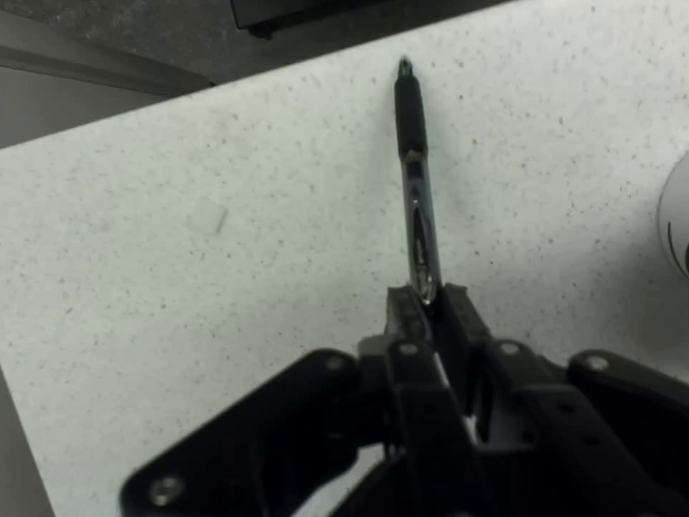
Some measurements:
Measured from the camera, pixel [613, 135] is 24 cm away.
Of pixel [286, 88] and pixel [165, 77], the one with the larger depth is pixel [165, 77].
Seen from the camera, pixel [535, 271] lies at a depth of 25 cm.
